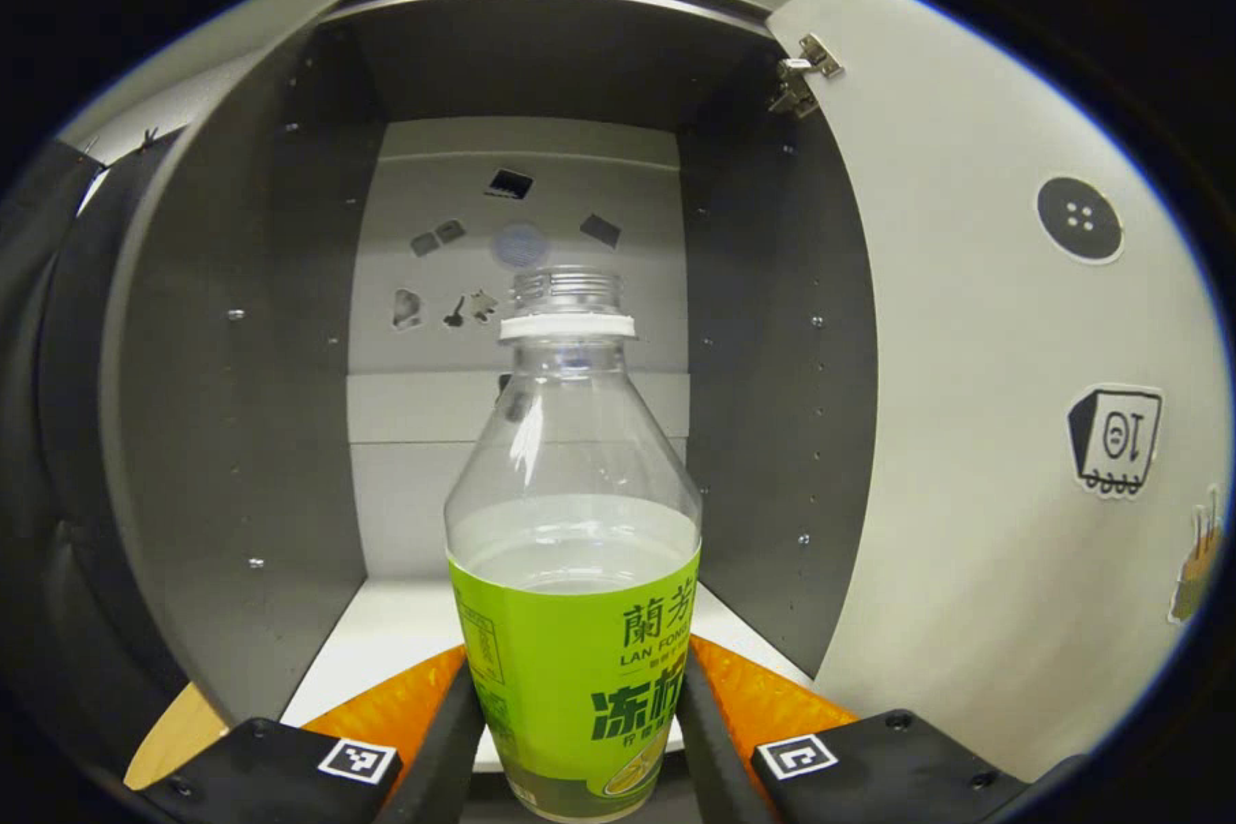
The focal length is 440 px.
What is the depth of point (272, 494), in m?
0.227
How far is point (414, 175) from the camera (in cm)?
36.7
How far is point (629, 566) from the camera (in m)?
0.085
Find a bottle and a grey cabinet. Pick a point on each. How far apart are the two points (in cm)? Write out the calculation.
Bottle: at (575, 590), depth: about 8.2 cm
Grey cabinet: at (239, 399), depth: about 19.1 cm
Gap across the image: about 20.2 cm
Depth gap = 19.1 - 8.2 = 10.9 cm
Distance = sqrt(gap across the image^2 + depth gap^2) = sqrt(20.2^2 + 10.9^2) = 23.0 cm
